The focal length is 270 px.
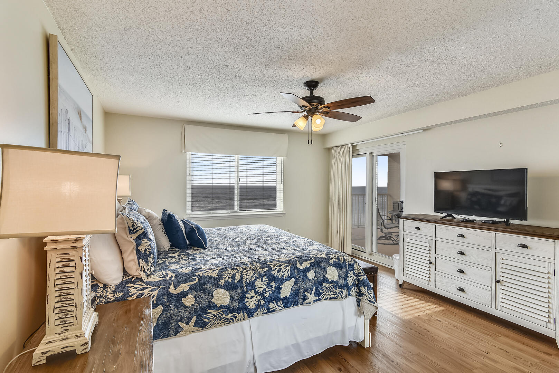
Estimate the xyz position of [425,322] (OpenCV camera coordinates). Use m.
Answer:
(1.53, 1.44, 2.85)

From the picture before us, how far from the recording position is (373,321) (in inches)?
113

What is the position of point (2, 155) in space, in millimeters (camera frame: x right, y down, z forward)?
(-764, -86, 746)

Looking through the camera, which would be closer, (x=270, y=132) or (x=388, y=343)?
(x=388, y=343)

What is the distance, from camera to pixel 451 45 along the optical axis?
2.18 metres

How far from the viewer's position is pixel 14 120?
1.19 m

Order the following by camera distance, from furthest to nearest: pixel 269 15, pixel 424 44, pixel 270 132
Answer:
pixel 270 132
pixel 424 44
pixel 269 15

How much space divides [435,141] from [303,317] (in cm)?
324

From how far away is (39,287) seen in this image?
138 cm

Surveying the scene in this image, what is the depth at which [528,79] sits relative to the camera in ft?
9.14

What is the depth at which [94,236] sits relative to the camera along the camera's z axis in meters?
1.65

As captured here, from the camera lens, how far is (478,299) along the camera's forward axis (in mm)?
2971

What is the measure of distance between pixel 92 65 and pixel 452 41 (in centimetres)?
317

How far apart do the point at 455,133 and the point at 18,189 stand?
439 cm

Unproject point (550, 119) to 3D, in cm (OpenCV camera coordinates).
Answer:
(286, -71, 285)

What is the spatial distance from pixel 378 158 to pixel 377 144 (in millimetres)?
253

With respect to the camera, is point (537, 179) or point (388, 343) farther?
point (537, 179)

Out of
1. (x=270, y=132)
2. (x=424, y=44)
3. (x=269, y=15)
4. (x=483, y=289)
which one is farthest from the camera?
(x=270, y=132)

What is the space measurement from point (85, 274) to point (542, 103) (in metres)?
4.01

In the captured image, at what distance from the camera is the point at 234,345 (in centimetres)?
195

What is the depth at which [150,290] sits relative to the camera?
176 cm

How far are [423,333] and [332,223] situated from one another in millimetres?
3266

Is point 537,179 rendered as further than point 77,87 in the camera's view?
Yes
